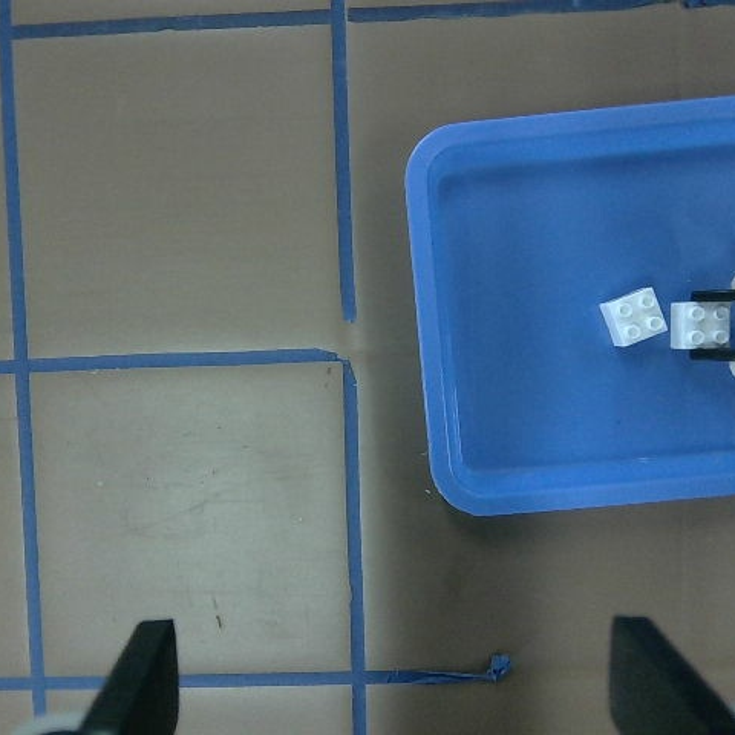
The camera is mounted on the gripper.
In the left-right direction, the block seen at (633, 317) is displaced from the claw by 187 mm to the right.
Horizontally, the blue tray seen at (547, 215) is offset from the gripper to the right.
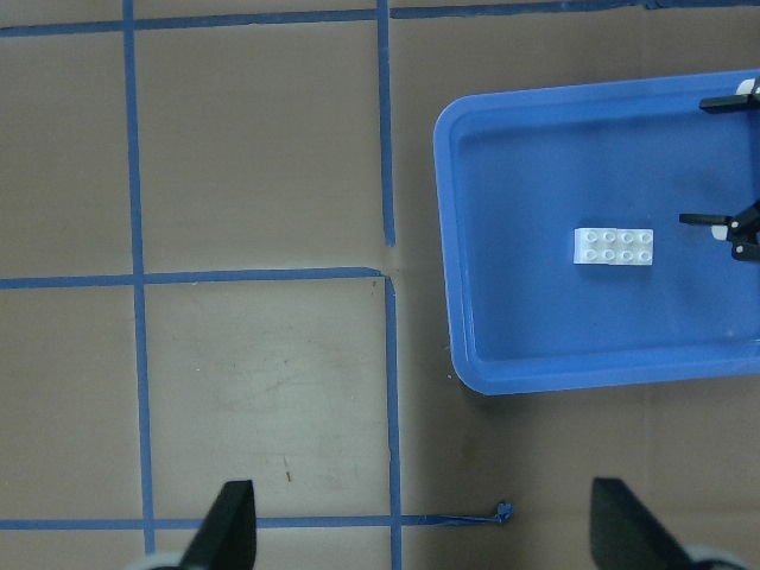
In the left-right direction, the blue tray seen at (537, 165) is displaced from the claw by 131 mm to the right.
